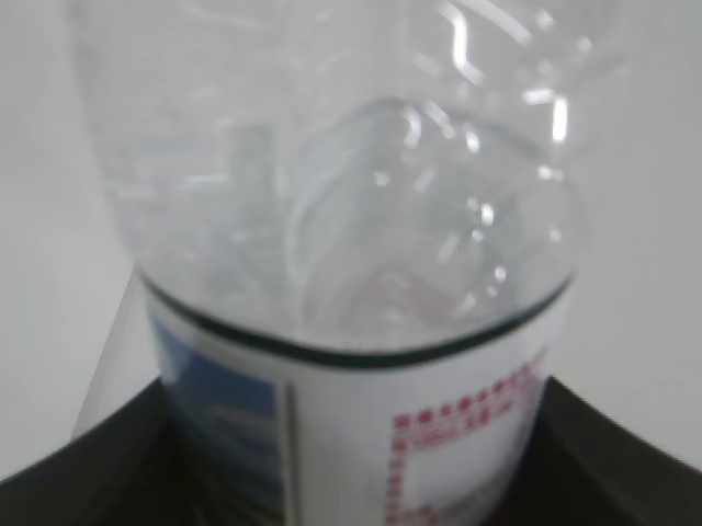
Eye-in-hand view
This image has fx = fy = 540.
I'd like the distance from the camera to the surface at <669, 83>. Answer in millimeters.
347 mm
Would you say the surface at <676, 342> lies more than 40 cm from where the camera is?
no
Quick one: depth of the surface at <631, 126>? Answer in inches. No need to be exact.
14 in
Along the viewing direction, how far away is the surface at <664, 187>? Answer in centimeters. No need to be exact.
33 cm
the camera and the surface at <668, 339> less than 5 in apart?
no
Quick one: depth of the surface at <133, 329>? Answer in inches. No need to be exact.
19 in
